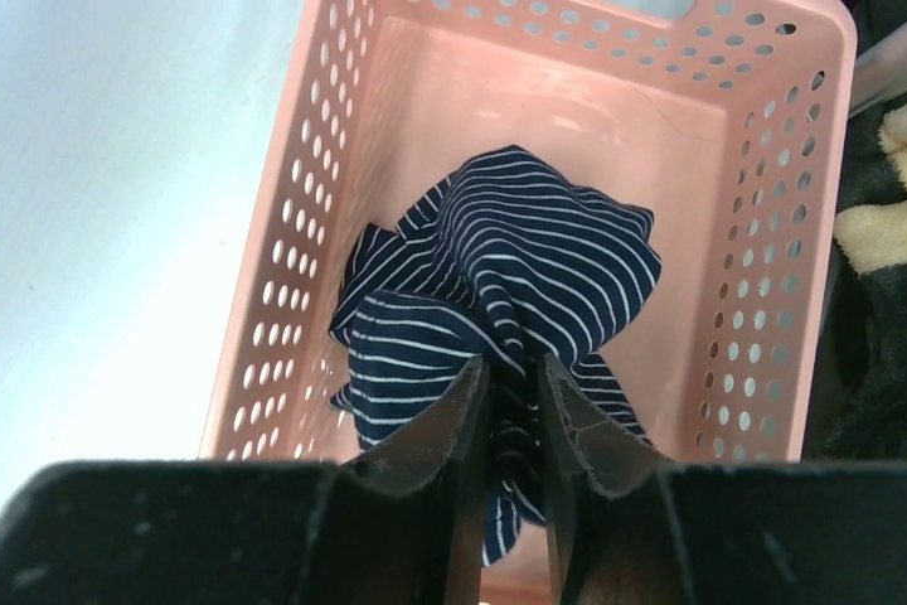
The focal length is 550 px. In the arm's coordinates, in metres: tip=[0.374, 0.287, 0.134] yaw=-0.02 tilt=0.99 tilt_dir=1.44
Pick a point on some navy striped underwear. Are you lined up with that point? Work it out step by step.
Navy striped underwear: at (508, 276)
Going straight down, the gripper lands at: (512, 365)
Error right in the picture ≈ 0.000 m
Error up in the picture ≈ 0.027 m
Picture right, in the arm's axes = (cos(yaw), sin(yaw)) = (cos(-0.02), sin(-0.02)) = (1.000, -0.020)
Picture up, in the arm's axes = (-sin(yaw), cos(yaw)) = (0.020, 1.000)
Move = error right · picture right + error up · picture up = 0.000 · (1.000, -0.020) + 0.027 · (0.020, 1.000) = (0.001, 0.027) m
New position = tip + move = (0.374, 0.287) + (0.001, 0.027) = (0.375, 0.314) m
Length of the move = √(0.001² + 0.027²) = 0.027 m
Lined up (within 0.02 m)? 0.027 ≥ 0.02, so no
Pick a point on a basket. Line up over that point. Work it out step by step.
Basket: at (683, 112)
Going straight down, the gripper lands at: (512, 365)
Error right in the picture ≈ 0.111 m
Error up in the picture ≈ 0.133 m
Picture right, in the arm's axes = (cos(yaw), sin(yaw)) = (cos(-0.02), sin(-0.02)) = (1.000, -0.020)
Picture up, in the arm's axes = (-sin(yaw), cos(yaw)) = (0.020, 1.000)
Move = error right · picture right + error up · picture up = 0.111 · (1.000, -0.020) + 0.133 · (0.020, 1.000) = (0.114, 0.131) m
New position = tip + move = (0.374, 0.287) + (0.114, 0.131) = (0.488, 0.418) m
Length of the move = √(0.114² + 0.131²) = 0.174 m
Lined up to begin with (within 0.02 m)? 0.174 ≥ 0.02, so no
